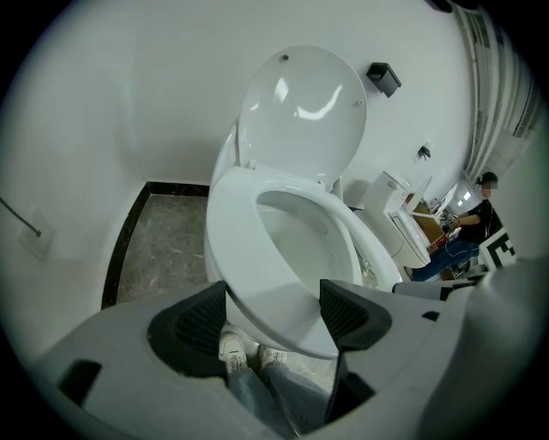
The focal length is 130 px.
Has the point at <359, 175> got more than 200 cm of space between it and the camera?
=> No
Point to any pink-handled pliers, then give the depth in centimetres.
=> Pink-handled pliers not visible
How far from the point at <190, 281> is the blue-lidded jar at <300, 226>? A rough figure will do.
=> No blue-lidded jar in this image
So how far away from us is the point at <283, 174> in this picture? A rough figure will do.
=> 36 cm
Where in the image can you see a bowl?
=> <300, 231>
